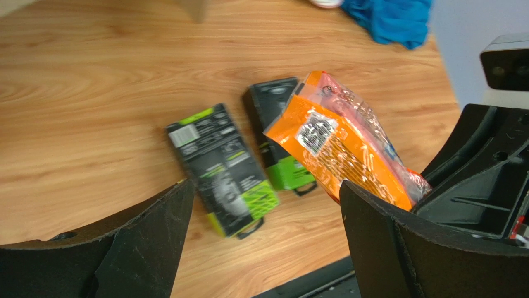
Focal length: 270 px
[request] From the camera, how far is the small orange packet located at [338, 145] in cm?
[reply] ~18.7 centimeters
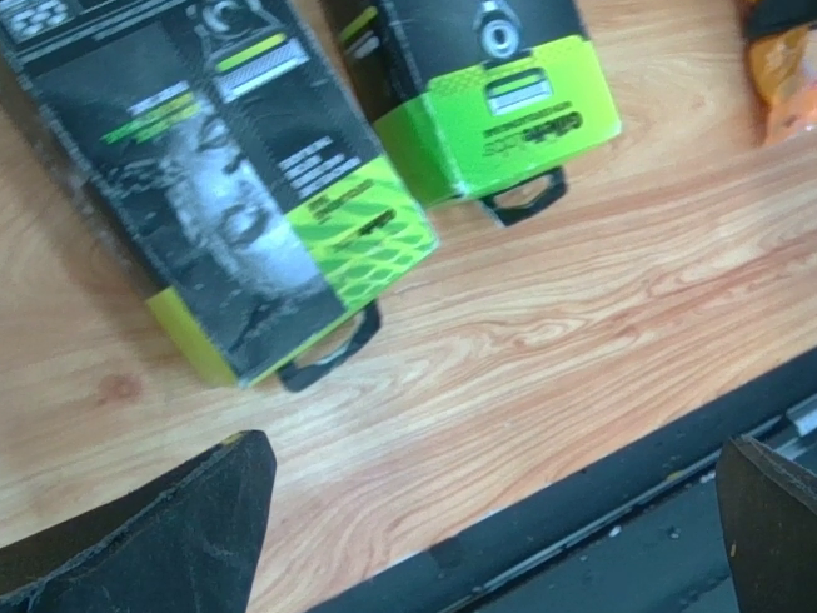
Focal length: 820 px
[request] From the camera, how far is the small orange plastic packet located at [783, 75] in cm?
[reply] ~50.6 centimeters
